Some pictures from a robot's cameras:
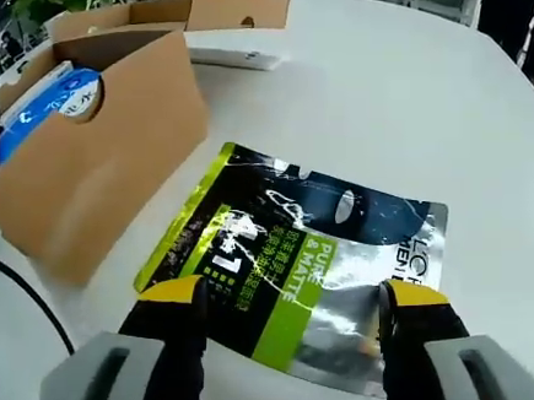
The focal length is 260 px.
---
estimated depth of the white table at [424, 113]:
8.0 inches
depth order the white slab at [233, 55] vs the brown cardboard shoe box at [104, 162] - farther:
the white slab
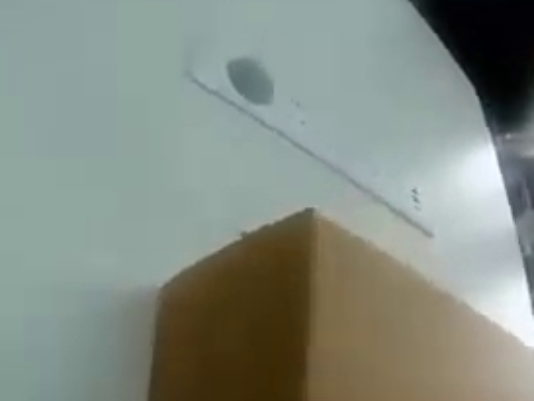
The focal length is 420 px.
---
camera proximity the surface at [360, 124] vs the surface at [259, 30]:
the surface at [259, 30]
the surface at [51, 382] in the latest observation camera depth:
5.1 inches
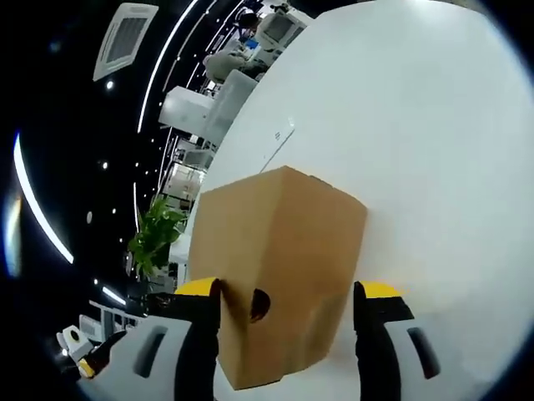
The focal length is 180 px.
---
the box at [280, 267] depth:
3.6 inches
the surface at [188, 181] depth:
187.3 inches
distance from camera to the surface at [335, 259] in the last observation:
4.4 inches
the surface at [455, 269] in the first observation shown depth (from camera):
4.8 inches
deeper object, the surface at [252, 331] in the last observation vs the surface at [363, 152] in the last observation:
the surface at [363, 152] in the last observation
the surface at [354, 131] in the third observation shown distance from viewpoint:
6.8 inches
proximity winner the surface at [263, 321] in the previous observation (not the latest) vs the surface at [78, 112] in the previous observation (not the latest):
the surface at [263, 321] in the previous observation (not the latest)
